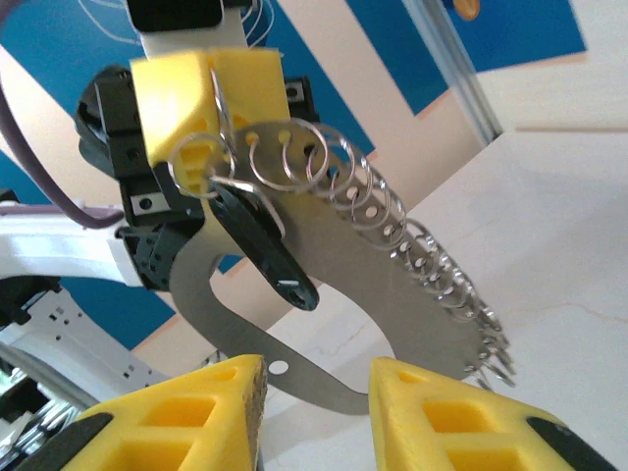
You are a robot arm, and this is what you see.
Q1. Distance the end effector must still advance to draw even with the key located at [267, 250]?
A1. 3.2 centimeters

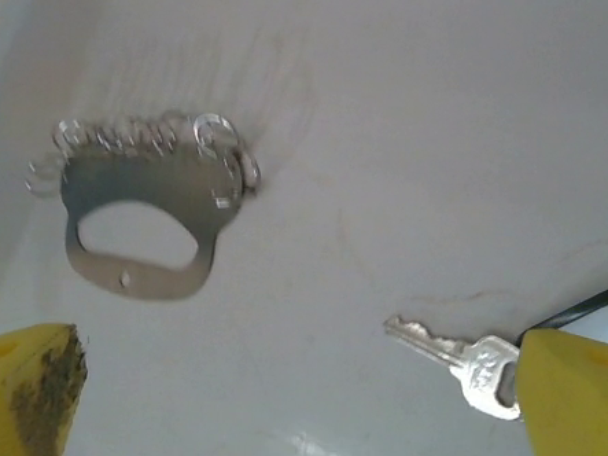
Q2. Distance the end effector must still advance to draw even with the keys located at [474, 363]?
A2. 6.4 centimeters

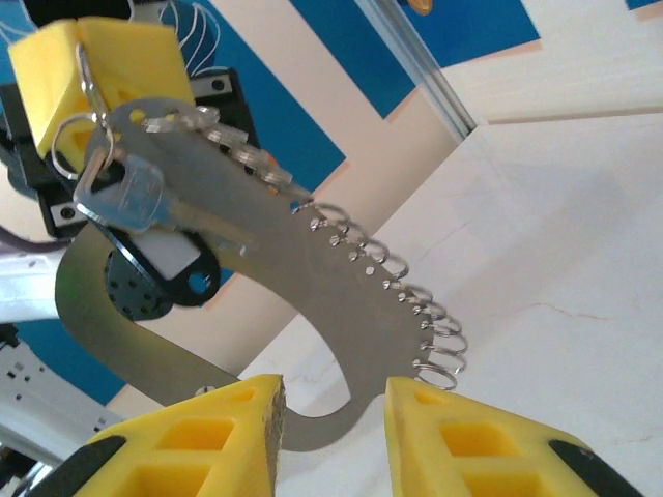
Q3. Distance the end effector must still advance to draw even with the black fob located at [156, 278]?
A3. 3.5 centimeters

